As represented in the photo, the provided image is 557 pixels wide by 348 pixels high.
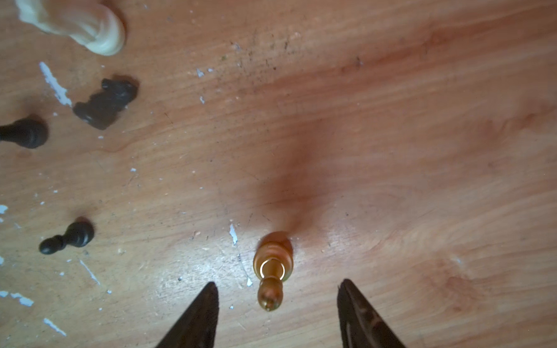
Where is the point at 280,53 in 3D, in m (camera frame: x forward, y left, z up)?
(0.125, -0.001, 0.067)

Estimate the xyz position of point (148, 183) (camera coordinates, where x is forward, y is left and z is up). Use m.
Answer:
(0.139, 0.085, -0.006)

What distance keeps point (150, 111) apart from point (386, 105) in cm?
14.5

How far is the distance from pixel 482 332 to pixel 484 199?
0.088 m

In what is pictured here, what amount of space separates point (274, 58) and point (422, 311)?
18.3cm

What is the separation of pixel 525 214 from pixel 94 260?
11.24 inches

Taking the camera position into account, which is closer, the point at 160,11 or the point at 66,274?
the point at 160,11

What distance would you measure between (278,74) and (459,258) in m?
0.161

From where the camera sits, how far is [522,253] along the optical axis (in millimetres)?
136

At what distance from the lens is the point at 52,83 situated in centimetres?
13.3

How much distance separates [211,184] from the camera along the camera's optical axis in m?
0.137

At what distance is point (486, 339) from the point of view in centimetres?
14.5

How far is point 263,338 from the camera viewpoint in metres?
0.151

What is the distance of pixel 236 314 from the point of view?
0.149 meters

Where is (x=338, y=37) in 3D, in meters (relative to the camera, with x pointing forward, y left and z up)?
(0.123, -0.035, 0.074)

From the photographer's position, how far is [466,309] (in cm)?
14.3

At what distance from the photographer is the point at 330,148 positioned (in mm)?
132

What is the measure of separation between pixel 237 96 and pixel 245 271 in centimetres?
10.7

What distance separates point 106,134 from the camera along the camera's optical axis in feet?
0.445

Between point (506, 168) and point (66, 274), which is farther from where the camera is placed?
point (66, 274)
